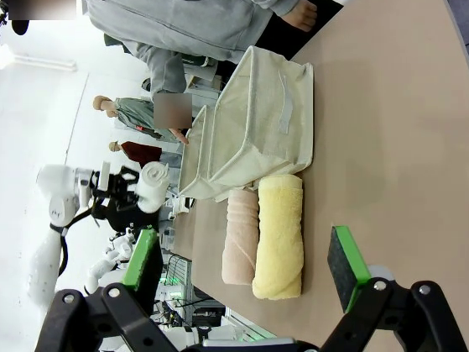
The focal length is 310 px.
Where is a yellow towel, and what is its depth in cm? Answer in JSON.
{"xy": [280, 250], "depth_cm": 47.8}
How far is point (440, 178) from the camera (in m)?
0.284
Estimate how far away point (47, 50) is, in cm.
438.1
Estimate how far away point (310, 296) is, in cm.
45.5
